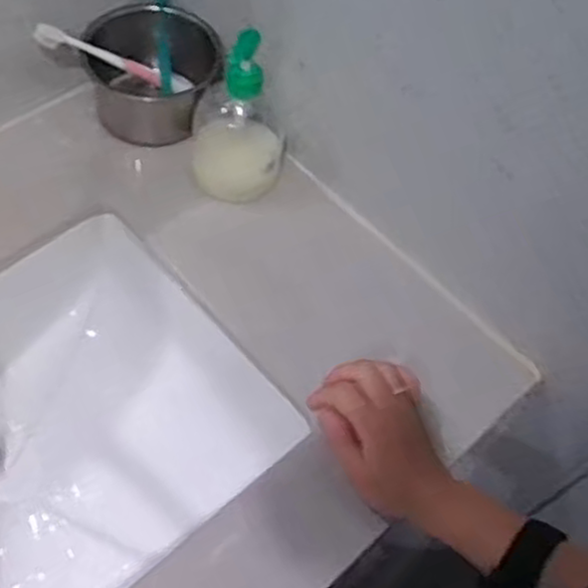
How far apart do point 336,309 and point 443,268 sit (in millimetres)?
104

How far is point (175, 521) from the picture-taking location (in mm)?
694

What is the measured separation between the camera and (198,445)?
72.5 cm

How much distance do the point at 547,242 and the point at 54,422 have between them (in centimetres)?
51.0

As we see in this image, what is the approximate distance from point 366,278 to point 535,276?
15.7 centimetres

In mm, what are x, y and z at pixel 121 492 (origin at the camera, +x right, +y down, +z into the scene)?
(-166, 191, 723)

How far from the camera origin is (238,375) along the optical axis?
732 millimetres

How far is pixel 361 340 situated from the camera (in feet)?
2.288

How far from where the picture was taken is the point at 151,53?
2.514 ft

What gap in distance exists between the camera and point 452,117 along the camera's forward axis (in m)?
0.588

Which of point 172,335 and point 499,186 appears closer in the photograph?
point 499,186

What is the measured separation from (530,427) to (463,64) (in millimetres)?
361

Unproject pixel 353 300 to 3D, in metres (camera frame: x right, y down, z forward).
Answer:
(0.054, 0.006, 0.705)

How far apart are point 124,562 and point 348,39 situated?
498mm

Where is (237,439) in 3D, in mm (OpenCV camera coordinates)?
(-54, 136, 711)

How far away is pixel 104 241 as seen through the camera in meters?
0.770

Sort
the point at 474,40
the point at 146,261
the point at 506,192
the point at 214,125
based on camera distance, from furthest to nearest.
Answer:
the point at 146,261 → the point at 214,125 → the point at 506,192 → the point at 474,40

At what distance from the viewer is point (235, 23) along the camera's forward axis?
0.721 meters

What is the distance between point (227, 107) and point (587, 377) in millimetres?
388

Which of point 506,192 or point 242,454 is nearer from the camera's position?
point 506,192

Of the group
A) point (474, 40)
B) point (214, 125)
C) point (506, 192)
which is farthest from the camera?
point (214, 125)

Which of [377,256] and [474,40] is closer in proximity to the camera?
[474,40]

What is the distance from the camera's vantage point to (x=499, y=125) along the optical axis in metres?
0.559
